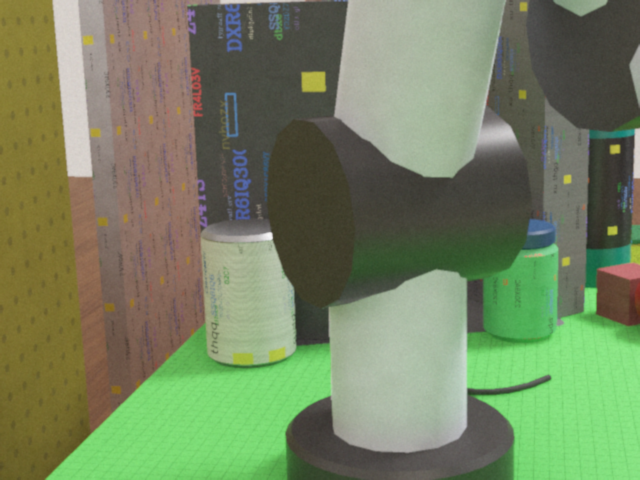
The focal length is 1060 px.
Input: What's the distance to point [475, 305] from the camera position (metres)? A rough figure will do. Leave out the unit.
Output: 1.01
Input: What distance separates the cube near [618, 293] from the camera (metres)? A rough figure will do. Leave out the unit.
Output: 0.94
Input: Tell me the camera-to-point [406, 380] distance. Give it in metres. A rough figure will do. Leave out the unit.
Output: 0.60
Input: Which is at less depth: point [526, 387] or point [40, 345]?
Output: point [526, 387]
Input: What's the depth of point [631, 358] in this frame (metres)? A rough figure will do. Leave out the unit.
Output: 0.85
